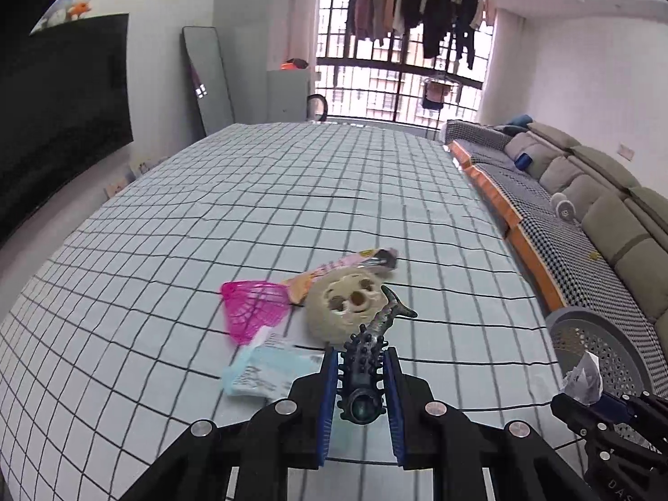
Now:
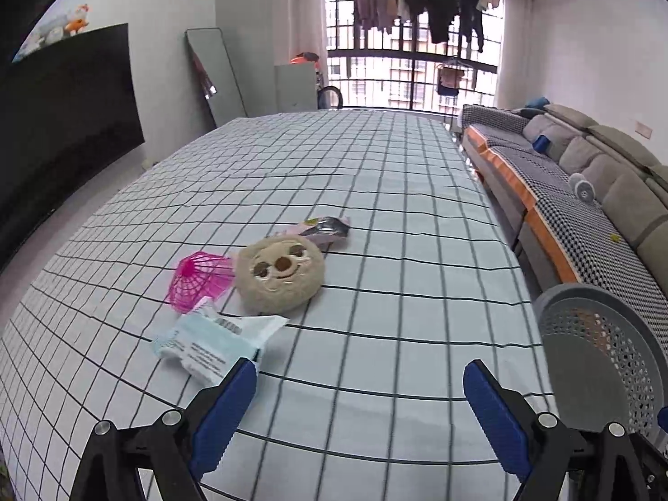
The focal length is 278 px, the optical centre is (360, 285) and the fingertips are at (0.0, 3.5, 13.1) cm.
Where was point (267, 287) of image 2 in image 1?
[345, 321]
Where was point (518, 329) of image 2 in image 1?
[539, 350]
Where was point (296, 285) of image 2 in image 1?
[371, 319]
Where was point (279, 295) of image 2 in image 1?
[355, 328]
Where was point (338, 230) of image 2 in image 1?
[383, 260]
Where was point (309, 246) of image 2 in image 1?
[375, 280]
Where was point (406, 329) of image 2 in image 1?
[459, 354]
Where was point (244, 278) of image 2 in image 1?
[320, 311]
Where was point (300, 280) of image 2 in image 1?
[374, 314]
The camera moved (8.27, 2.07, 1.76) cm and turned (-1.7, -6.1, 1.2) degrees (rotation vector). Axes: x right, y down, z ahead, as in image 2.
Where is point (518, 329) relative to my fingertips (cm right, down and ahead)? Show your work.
Same point in image 1: (539, 350)
Lens distortion: too large to triangulate
Depth by eye ≈ 20.8 cm
Right of the camera ≈ 13.5 cm
Down from the camera ≈ 3.8 cm
From the fingertips = (right, down, depth) - fingertips = (13.5, 3.8, 20.8) - (0.0, 3.5, 13.1) = (13.5, 0.3, 7.7) cm
Is that point where the fingertips would close? no
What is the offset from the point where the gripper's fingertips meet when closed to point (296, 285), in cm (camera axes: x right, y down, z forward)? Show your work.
Same point in image 1: (371, 319)
Lens distortion: small
Without the rotation = (371, 319) rotated by (1.7, 6.1, -1.2) degrees = (401, 310)
Shift in x = 401 - 296 = 105 px
Pixels from centre = 401 - 360 = 41 px
Depth = (focal length · move right - pixels from centre · move ahead) / shift = (278 · 8.27 - 41 · 1.76) / 105 = (2299.06 - 72.16) / 105 = 2226.9 / 105 = 21.2 cm
Right of the camera ≈ -5.0 cm
Down from the camera ≈ 0.1 cm
From the fingertips = (right, down, depth) - fingertips = (-5.0, 0.1, 21.2) - (0.0, 3.5, 13.1) = (-5.0, -3.4, 8.1) cm
Is that point where the fingertips would close? no
